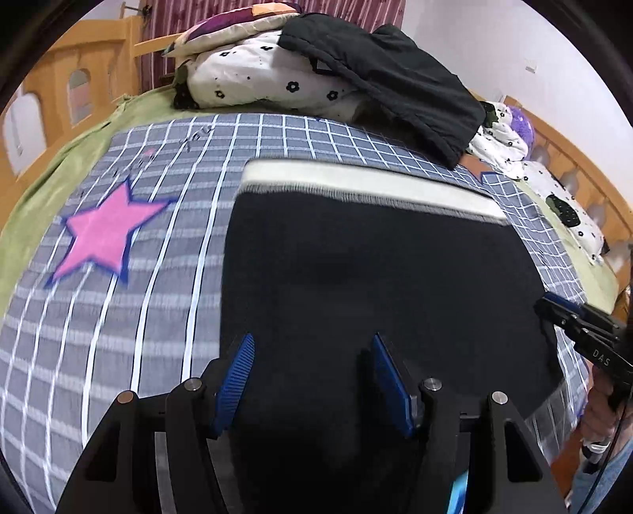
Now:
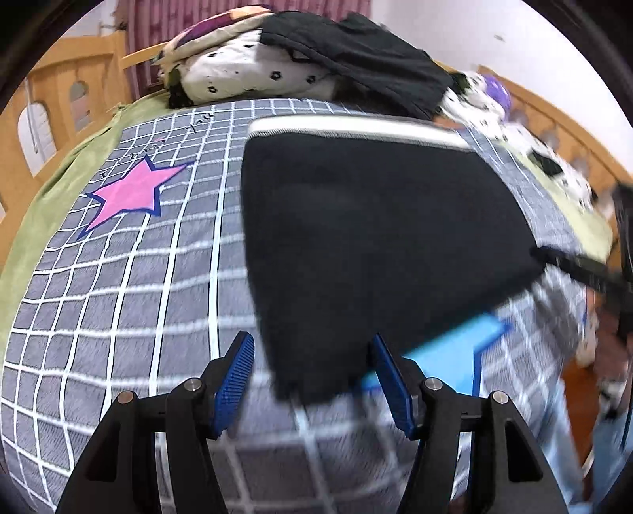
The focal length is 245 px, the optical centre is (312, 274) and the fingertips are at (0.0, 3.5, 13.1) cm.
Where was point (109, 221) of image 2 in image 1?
[75, 274]
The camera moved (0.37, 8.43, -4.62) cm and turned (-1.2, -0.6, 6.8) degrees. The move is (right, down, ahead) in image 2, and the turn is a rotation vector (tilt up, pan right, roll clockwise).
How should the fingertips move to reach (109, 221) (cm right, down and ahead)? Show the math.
In image 1: (75, 274)
Lens distortion: too large to triangulate
Depth ≈ 20.1 cm
Right of the camera ≈ -23.1 cm
Down from the camera ≈ -6.1 cm
Offset = (right, down, depth) - fingertips = (-23.1, -6.1, 20.1) - (0.0, 3.5, 13.1) = (-23.1, -9.6, 7.0) cm
Between the fingers? no
